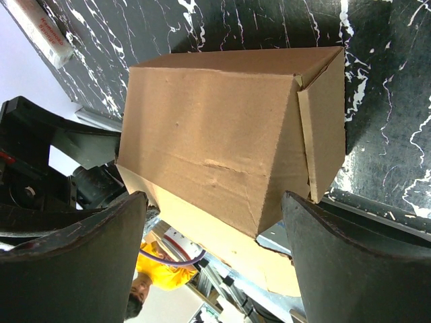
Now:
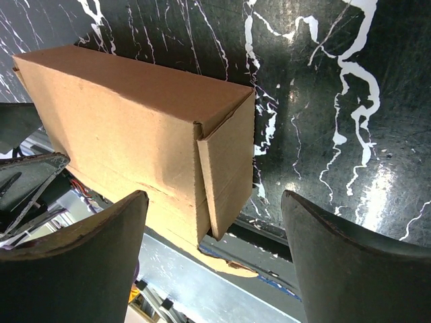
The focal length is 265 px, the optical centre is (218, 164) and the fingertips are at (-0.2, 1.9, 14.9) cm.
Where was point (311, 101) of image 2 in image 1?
[408, 62]
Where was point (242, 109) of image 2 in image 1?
[334, 65]
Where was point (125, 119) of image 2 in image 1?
[219, 93]
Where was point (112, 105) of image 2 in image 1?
[209, 83]
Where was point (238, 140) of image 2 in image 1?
[331, 98]
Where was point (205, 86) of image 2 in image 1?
[297, 53]
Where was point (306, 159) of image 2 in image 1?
[396, 121]
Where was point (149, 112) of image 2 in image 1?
[248, 77]
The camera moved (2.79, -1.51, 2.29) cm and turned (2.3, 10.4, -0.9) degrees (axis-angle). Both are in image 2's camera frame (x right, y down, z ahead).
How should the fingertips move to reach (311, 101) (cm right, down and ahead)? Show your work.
Same point in image 1: (408, 62)
Lens distortion: small, but the parallax is too slight for a reliable depth
Depth ≈ 13.7 cm
Right of the camera = (x − centre x) × depth / focal length = (311 − 218) × 13.7 / 265 = 4.8 cm
Down from the camera = (y − centre y) × depth / focal length = (101 − 164) × 13.7 / 265 = -3.3 cm
Offset = (right, down, depth) − fingertips = (4.8, -3.3, 13.7) − (-0.2, 1.9, 14.9) = (5.0, -5.2, -1.2) cm
If I closed now, would that point be between the fingertips? no
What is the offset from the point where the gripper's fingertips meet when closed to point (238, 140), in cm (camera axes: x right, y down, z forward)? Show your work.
Same point in image 1: (331, 98)
Lens distortion: small
Without the rotation = (331, 98) rotated by (-2.3, -10.4, 0.9) degrees = (278, 114)
Disparity in x = 278 − 238 = 40 px
Pixels from centre = 278 − 218 = 60 px
Depth = (focal length × move right − pixels from centre × move ahead) / disparity = (265 × 2.79 − 60 × 2.29) / 40 = (739.35 − 137.4) / 40 = 601.95 / 40 = 15.0 cm
Right of the camera = (x − centre x) × depth / focal length = (238 − 218) × 15.0 / 265 = 1.1 cm
Down from the camera = (y − centre y) × depth / focal length = (140 − 164) × 15.0 / 265 = -1.4 cm
Offset = (right, down, depth) − fingertips = (1.1, -1.4, 15.0) − (-0.2, 1.9, 14.9) = (1.3, -3.3, 0.1) cm
If I closed now, would that point be between the fingertips? no
